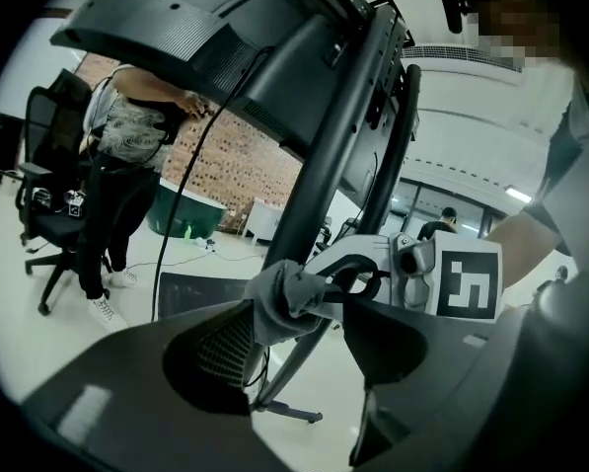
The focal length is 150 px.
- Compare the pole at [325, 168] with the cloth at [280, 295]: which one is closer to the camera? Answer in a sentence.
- It looks like the cloth is nearer.
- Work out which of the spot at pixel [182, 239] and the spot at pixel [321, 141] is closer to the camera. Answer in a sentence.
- That's the spot at pixel [321, 141].
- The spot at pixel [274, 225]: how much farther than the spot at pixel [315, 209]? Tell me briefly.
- 106.4 inches more distance.
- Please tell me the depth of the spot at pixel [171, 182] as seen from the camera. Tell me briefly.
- About 71.4 inches from the camera.
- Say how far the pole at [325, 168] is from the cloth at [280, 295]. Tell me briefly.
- Looks like 5.5 inches.
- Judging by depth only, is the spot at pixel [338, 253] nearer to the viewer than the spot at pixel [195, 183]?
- Yes.
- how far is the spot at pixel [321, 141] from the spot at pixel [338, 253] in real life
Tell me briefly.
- 5.1 inches
